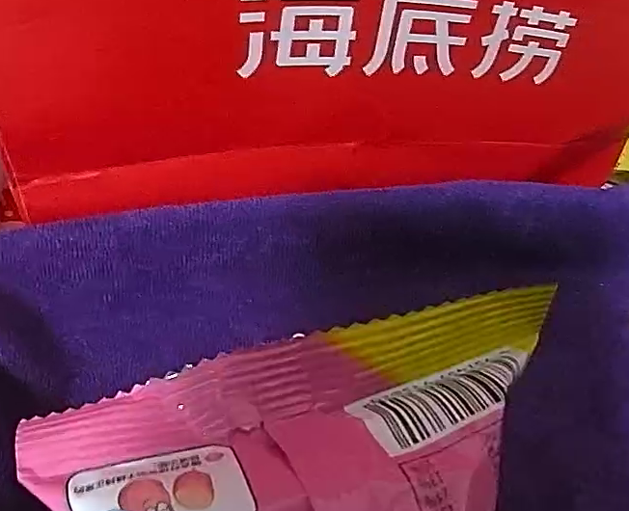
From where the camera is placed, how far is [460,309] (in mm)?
113

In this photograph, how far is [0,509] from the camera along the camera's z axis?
0.391ft

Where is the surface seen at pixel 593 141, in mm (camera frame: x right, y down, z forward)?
(102, -45, 200)

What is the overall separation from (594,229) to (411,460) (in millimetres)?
158

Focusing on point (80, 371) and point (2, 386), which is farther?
point (80, 371)

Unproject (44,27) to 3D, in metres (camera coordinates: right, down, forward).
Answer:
(-0.061, -0.055, 0.121)

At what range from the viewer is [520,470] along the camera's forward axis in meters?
0.165

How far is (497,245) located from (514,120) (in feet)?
0.148

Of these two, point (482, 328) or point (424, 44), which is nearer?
point (482, 328)

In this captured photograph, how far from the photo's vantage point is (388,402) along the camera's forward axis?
94mm

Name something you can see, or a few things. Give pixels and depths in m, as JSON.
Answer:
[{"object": "purple towel", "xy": [272, 291], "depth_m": 0.183}]

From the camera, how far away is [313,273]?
0.186 m

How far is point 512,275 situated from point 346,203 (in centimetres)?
6.9

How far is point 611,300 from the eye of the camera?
21.0 centimetres

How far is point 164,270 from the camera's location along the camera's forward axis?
0.171 meters

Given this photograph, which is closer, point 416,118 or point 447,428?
point 447,428

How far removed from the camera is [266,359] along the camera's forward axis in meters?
0.099

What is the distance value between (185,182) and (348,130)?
1.95 inches
